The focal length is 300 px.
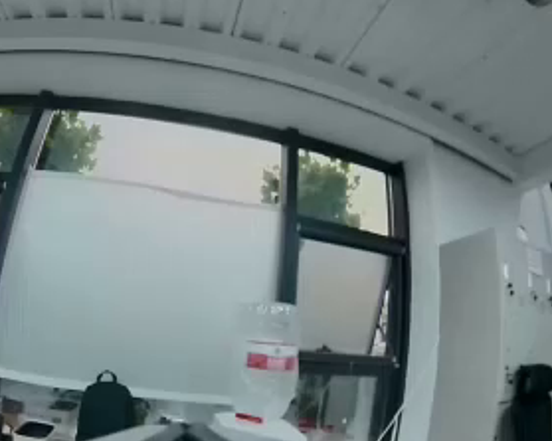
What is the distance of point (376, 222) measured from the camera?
229.4 centimetres

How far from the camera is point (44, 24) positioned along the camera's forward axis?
1362mm

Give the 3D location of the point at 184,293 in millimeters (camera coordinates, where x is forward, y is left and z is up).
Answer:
(1586, 502, -408)

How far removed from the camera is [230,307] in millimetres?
1659

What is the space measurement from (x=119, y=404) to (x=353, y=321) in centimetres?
154.3

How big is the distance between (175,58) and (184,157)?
609 millimetres

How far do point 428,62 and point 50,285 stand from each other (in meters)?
2.71

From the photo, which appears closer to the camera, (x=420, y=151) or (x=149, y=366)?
(x=149, y=366)

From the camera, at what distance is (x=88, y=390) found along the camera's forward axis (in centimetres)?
108.2

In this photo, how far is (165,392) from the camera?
1369 millimetres

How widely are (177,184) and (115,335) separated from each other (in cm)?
98.0

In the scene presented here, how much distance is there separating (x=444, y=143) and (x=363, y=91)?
0.82 m

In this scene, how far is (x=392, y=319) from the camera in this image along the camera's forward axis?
2.03 m

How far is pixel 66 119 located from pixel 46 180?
1.599 ft

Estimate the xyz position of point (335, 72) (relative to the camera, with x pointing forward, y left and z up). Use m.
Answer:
(1.951, -0.408, 0.958)

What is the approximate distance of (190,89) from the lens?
1.82 metres

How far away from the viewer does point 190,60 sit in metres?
1.67

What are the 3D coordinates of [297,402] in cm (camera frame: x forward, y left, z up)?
(167.3, -18.3, -110.8)

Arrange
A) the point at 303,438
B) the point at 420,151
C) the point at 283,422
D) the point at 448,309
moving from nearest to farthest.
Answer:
the point at 303,438
the point at 283,422
the point at 448,309
the point at 420,151

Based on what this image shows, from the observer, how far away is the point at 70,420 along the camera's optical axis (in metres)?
1.15

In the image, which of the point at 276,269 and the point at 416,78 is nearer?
the point at 276,269

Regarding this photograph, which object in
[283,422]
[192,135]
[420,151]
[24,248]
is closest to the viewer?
[283,422]

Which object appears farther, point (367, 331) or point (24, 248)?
point (367, 331)
